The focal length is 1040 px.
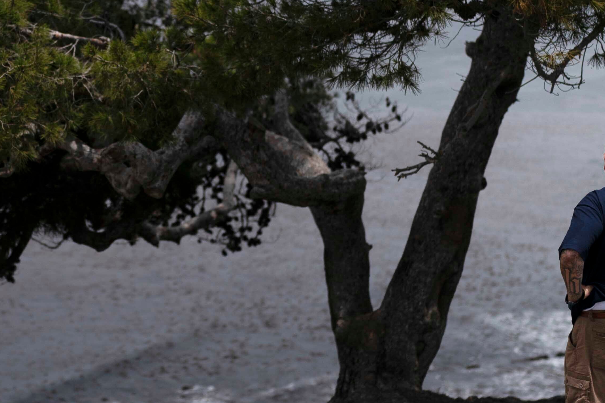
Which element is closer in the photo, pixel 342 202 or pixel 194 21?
pixel 194 21

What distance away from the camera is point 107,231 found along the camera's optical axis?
987cm

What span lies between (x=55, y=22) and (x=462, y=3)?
3.55m

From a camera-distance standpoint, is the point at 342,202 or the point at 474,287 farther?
the point at 474,287

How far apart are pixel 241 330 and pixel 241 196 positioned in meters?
10.4

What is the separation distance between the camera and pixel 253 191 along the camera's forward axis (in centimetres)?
956

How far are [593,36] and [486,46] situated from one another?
2.49 meters

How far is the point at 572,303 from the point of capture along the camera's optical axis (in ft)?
14.7

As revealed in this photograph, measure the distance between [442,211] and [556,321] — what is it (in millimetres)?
13413

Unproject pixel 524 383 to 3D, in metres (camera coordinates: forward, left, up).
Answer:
(18.40, -3.67, -3.01)

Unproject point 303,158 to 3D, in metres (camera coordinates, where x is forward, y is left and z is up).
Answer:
(9.12, 0.00, 0.38)

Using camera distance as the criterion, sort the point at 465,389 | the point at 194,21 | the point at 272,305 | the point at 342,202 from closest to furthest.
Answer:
the point at 194,21
the point at 342,202
the point at 465,389
the point at 272,305

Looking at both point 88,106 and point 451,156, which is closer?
point 88,106

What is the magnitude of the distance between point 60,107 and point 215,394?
470 inches

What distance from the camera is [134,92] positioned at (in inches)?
269

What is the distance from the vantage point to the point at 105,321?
22.2m

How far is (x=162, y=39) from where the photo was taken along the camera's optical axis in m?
7.20

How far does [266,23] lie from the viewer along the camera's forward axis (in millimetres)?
6355

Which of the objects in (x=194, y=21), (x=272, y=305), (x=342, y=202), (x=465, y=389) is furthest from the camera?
(x=272, y=305)

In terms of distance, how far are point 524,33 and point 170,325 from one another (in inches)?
644

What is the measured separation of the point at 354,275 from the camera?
985cm

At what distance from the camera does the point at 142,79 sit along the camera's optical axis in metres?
6.82

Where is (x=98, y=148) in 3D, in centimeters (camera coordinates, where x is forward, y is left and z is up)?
(819, 163, 42)
